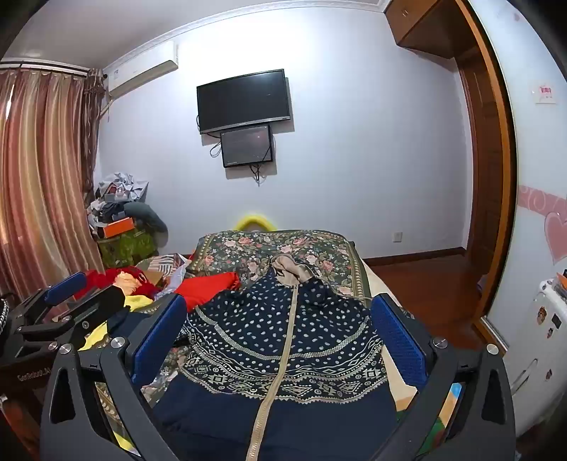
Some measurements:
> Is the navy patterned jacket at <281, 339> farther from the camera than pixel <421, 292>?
No.
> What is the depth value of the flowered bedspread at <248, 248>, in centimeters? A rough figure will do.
98cm or so.
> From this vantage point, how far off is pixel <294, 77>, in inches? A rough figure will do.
The depth is 55in.
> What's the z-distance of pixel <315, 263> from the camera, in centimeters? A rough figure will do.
Roughly 82cm from the viewpoint.
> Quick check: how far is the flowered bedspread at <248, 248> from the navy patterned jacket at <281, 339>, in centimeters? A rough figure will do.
It comes to 56cm.
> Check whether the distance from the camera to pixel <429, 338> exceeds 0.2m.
No.
